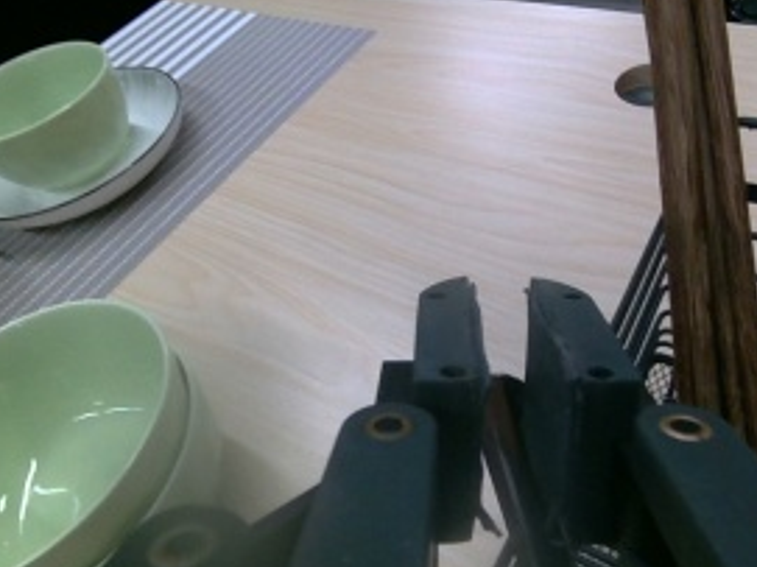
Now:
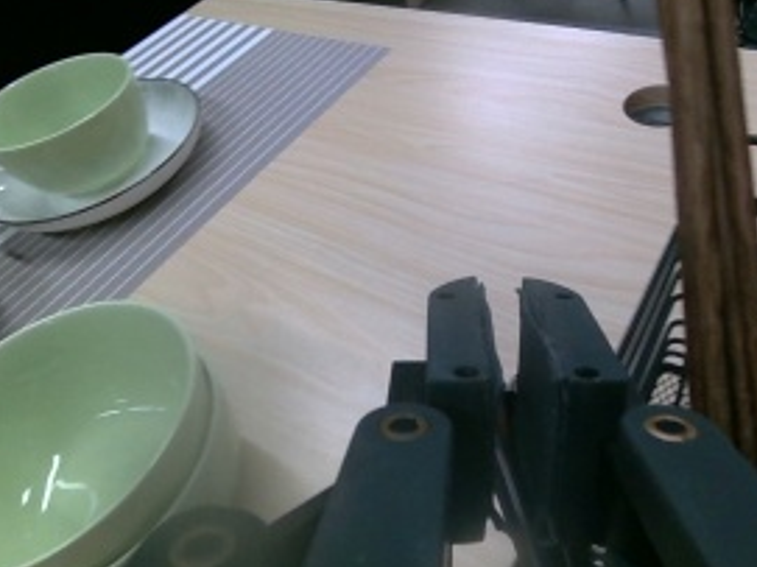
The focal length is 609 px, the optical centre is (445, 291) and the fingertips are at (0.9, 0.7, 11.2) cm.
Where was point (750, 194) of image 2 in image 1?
[739, 179]
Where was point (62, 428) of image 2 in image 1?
[38, 432]
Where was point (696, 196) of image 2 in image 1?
[682, 183]
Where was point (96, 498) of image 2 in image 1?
[78, 502]
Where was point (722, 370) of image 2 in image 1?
[711, 365]
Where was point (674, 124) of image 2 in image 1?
[658, 106]
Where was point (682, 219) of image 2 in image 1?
[668, 207]
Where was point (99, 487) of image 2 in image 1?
[79, 491]
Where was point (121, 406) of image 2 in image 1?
[98, 408]
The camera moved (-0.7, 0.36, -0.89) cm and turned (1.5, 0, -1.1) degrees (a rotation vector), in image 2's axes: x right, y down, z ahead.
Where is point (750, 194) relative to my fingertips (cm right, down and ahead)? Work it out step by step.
In image 1: (739, 179)
Lens distortion: small
Without the rotation = (739, 179) rotated by (-1.5, 0, 1.1) degrees = (740, 201)
Parallax in x = 740 - 750 = -10 px
Pixels from centre = 740 - 445 = 295 px
Depth = (focal length * move right - pixels from centre * move ahead) / parallax = (609 * (-0.7) - 295 * (-0.89)) / (-10) = (-426.3 - (-262.55)) / (-10) = -163.75 / (-10) = 16.4 cm
Right of the camera = (x - centre x) * depth / focal length = (750 - 445) * 16.4 / 609 = 8.2 cm
Down from the camera = (y - centre y) * depth / focal length = (194 - 291) * 16.4 / 609 = -2.6 cm
From the fingertips = (right, down, depth) - fingertips = (8.2, -2.6, 16.4) - (0.9, 0.7, 11.2) = (7.3, -3.3, 5.2) cm
Between the fingers? no
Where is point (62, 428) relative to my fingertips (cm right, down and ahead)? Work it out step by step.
In image 1: (38, 432)
Lens distortion: small
Without the rotation = (38, 432) rotated by (-1.5, 0, 1.1) degrees = (33, 441)
Parallax in x = 33 - 62 = -29 px
Pixels from centre = 33 - 445 = -412 px
Depth = (focal length * move right - pixels from centre * move ahead) / parallax = (609 * (-0.7) - (-412) * (-0.89)) / (-29) = (-426.3 - 366.68) / (-29) = -792.98 / (-29) = 27.3 cm
Right of the camera = (x - centre x) * depth / focal length = (62 - 445) * 27.3 / 609 = -17.2 cm
Down from the camera = (y - centre y) * depth / focal length = (428 - 291) * 27.3 / 609 = 6.1 cm
From the fingertips = (right, down, depth) - fingertips = (-17.2, 6.1, 27.3) - (0.9, 0.7, 11.2) = (-18.1, 5.4, 16.1) cm
Between the fingers? no
